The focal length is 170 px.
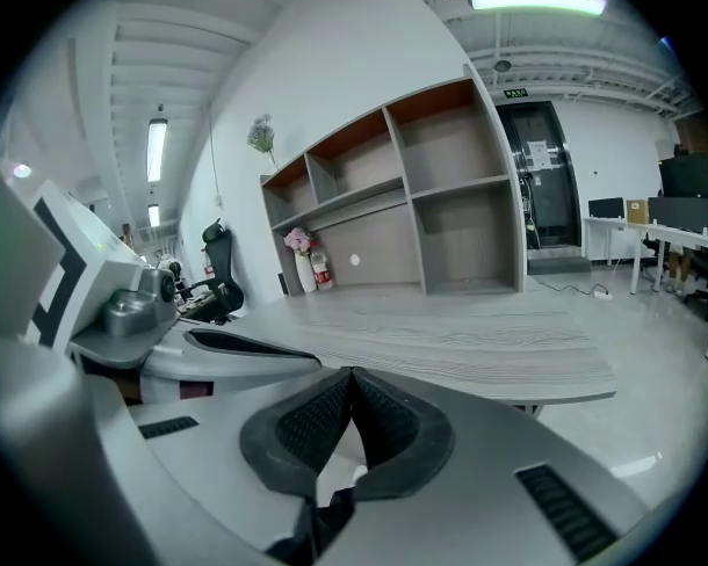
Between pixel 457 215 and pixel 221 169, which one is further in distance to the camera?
pixel 221 169

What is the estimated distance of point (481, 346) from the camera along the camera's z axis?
0.746 feet

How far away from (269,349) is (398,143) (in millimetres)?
551

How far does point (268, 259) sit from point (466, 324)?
45.62 inches

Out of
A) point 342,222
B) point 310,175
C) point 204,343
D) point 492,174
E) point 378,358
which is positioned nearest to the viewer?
point 204,343

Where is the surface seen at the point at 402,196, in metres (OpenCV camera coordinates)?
(0.159, -0.284, 0.531)

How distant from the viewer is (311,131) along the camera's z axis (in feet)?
2.070

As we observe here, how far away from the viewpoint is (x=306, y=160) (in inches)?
20.94

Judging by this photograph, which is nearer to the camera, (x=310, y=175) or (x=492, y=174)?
(x=492, y=174)

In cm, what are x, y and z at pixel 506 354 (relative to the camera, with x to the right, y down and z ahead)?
(21.5, 10.1, 19.2)

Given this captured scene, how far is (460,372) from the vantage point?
19.6 cm

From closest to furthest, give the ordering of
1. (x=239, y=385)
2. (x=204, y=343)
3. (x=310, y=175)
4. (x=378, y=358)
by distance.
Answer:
1. (x=239, y=385)
2. (x=204, y=343)
3. (x=378, y=358)
4. (x=310, y=175)

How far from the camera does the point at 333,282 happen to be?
0.837 m

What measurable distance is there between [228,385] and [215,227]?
1850 mm

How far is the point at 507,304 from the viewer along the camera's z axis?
30.8cm

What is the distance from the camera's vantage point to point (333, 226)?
2.394ft

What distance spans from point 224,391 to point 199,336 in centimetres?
4.8

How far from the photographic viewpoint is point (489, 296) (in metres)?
0.367

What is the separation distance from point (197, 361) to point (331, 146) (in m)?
0.698

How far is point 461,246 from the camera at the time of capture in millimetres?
495

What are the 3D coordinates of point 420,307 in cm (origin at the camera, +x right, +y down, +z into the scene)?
(16.2, 6.1, 40.9)

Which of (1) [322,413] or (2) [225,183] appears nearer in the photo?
(1) [322,413]

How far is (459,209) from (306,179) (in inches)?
24.97
